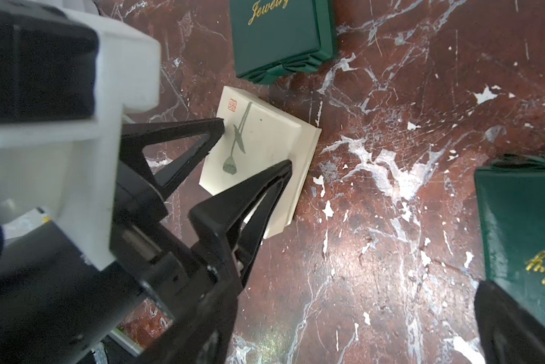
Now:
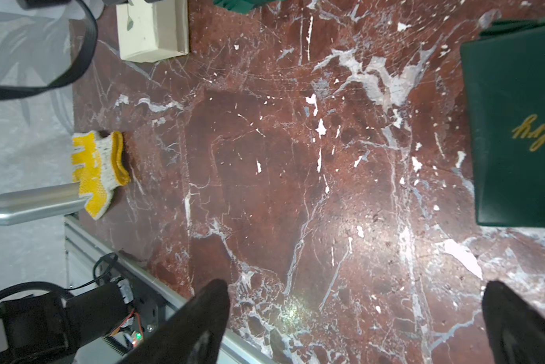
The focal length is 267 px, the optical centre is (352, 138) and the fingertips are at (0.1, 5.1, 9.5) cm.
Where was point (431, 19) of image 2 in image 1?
[440, 124]
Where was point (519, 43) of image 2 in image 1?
[531, 184]
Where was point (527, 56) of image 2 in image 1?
[539, 196]
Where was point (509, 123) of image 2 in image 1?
[522, 254]
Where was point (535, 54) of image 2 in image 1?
out of view
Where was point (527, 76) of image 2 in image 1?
[539, 214]
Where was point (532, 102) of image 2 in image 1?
[543, 239]
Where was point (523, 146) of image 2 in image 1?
[536, 277]
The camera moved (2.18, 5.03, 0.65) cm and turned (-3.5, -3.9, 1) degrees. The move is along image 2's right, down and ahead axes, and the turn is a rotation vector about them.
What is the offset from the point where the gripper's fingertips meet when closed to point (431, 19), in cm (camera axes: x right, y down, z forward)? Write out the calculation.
Match in image 1: (440, 124)
Lens distortion: small, but non-square pixels can throw off triangulation
Estimated depth ≈ 17.2 cm
Right of the camera ≈ 5.1 cm
Down from the camera ≈ -7.2 cm
Offset = (right, down, depth) − fingertips = (5.1, -7.2, 17.2) − (0.1, 5.1, 9.5) = (5.0, -12.3, 7.7) cm
Between the fingers? no
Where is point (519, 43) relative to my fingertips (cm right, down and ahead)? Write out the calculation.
Match in image 1: (531, 184)
Lens distortion: small, but non-square pixels can throw off triangulation
Estimated depth ≈ 11.8 cm
Right of the camera ≈ 7.4 cm
Down from the camera ≈ -3.9 cm
Offset = (right, down, depth) − fingertips = (7.4, -3.9, 11.8) − (0.1, 5.1, 9.5) = (7.3, -9.0, 2.3) cm
Between the fingers? no
